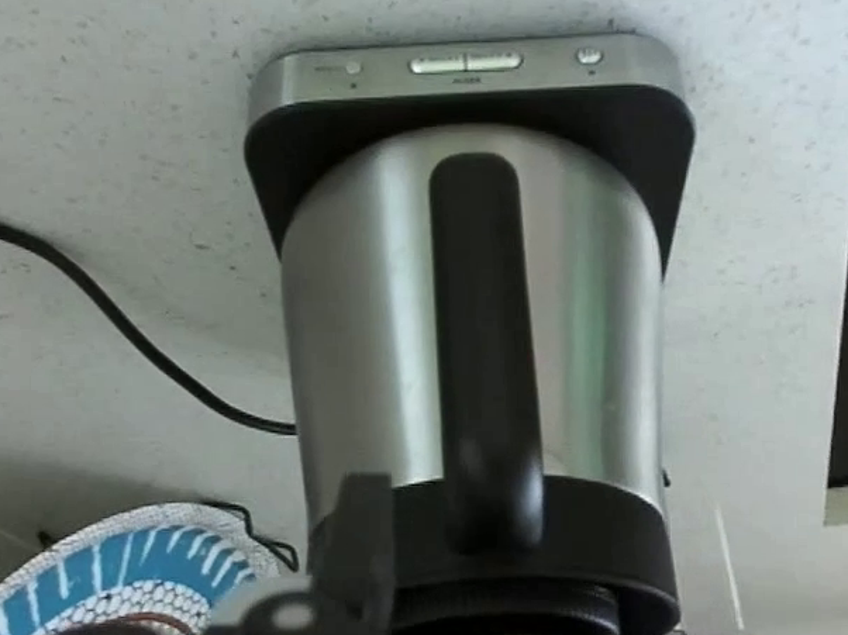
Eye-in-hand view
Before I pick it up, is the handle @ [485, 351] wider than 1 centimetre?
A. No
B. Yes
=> B
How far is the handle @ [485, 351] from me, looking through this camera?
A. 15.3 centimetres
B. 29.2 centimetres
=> B
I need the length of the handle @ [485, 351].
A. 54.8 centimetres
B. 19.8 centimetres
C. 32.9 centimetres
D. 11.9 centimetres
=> D
